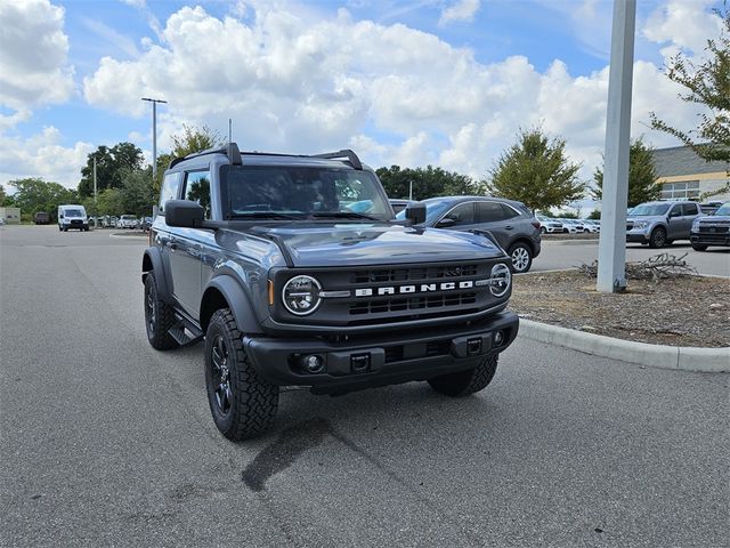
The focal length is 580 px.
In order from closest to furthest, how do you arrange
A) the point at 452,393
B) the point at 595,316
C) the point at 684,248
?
1. the point at 452,393
2. the point at 595,316
3. the point at 684,248

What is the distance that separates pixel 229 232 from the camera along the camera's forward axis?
13.1 ft

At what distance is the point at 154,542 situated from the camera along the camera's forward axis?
2551 mm

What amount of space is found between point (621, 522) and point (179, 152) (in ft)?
115

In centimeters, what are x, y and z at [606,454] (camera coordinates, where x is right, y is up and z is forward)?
(145, -108, 346)

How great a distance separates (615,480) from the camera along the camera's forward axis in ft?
10.3

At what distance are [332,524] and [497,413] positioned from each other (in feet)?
6.00

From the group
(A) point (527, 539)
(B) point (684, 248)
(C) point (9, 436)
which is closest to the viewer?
(A) point (527, 539)

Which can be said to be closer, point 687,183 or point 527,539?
point 527,539

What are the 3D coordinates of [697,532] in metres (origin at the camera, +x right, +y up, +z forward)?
(1.53, -1.19, 2.65)

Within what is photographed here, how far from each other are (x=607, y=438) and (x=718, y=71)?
24.1 ft

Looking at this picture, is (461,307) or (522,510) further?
(461,307)

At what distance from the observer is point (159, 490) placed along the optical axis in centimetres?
303

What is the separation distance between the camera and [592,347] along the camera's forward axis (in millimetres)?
5797

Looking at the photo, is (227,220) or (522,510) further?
(227,220)

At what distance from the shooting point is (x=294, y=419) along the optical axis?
402 cm

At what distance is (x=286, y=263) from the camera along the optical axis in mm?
3160

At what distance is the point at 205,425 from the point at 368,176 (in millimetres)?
2468

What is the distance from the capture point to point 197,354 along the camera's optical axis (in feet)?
19.2

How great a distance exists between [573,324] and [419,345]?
12.5 feet

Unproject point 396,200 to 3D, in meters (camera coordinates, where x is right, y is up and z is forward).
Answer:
(0.72, 1.69, 13.25)

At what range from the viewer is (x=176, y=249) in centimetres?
518

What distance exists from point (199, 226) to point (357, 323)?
1.56 metres
